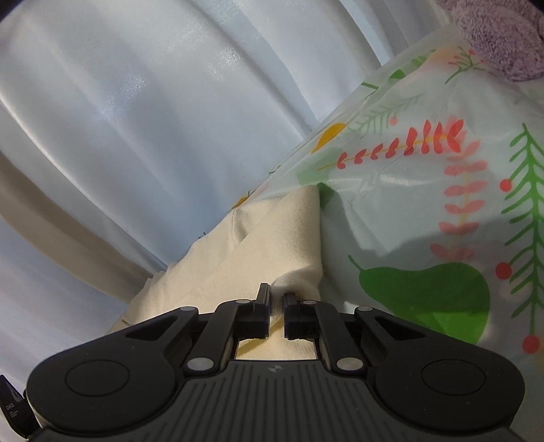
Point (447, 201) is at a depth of 14.0 centimeters.
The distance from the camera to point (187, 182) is 36.8 centimeters.
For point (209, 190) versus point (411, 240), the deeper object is point (209, 190).
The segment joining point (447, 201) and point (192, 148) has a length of 32.6 centimeters.
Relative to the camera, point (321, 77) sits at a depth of 32.3 centimeters.
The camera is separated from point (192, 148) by 34.4 centimeters.
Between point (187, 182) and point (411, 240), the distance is 32.3 centimeters.
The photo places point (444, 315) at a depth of 10.6 centimeters.
